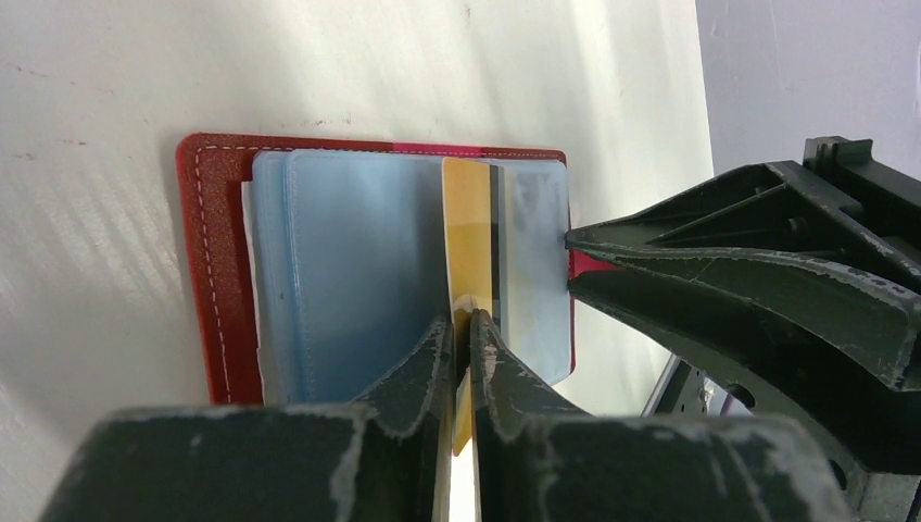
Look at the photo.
Are you pointing at the red card holder located at (212, 154) closely enough that the miss is under 44 millimetres? Yes or no?
Answer:
no
From the camera, how far is the red card holder located at (212, 154)? (Unit: mm) Just the number.
Answer:
102
